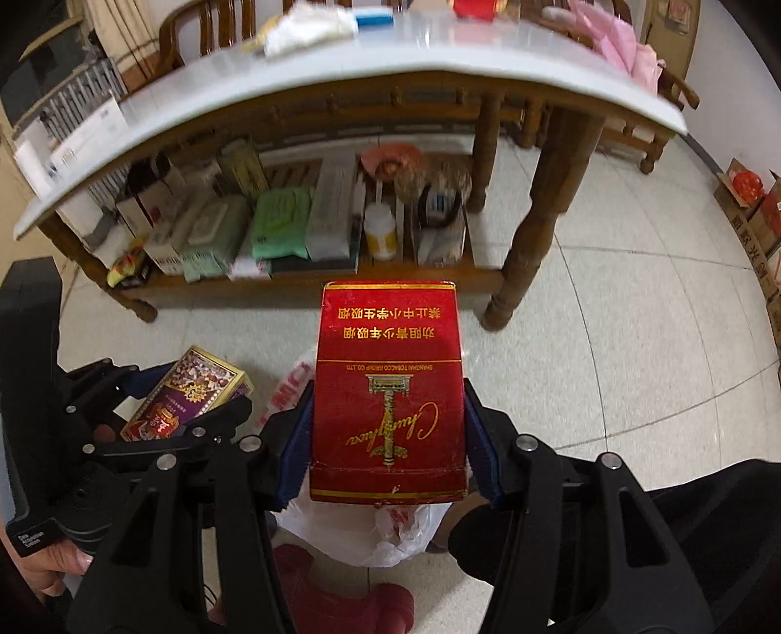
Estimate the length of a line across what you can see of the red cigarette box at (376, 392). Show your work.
Physical span ≈ 5.2 cm
Edge pixels: (315, 392), (462, 392)
Span in the image = 462 - 315 = 147 px
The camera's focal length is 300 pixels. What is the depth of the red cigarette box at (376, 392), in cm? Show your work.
Depth = focal length × physical span / span in the image = 300 × 5.2 / 147 = 10.6 cm
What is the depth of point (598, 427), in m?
0.48
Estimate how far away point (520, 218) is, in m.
0.76
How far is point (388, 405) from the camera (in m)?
0.10
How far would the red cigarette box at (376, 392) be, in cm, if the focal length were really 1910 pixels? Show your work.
Depth = focal length × physical span / span in the image = 1910 × 5.2 / 147 = 67.6 cm
